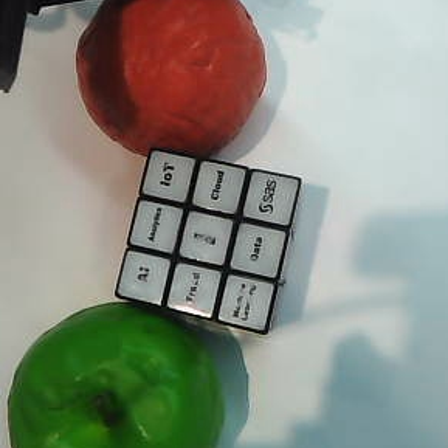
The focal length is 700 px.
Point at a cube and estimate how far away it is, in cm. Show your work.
Position in the image: (211, 222)
Edges: (191, 316), (227, 163)
Size in pixels = sqrt((227 - 191)**2 + (316 - 163)**2) = 157 px
Actual size ~ 5.6 cm
Depth = focal length * actual size / size in pixels = 700 * 5.6 / 157 = 25.0 cm
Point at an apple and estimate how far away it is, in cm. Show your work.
Position in the image: (115, 397)
Edges: (8, 421), (220, 392)
Size in pixels = sqrt((220 - 8)**2 + (421 - 392)**2) = 214 px
Actual size ~ 7.7 cm
Depth = focal length * actual size / size in pixels = 700 * 7.7 / 214 = 25.2 cm
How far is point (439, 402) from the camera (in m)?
0.287
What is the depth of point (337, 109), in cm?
30.4
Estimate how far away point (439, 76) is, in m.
0.298
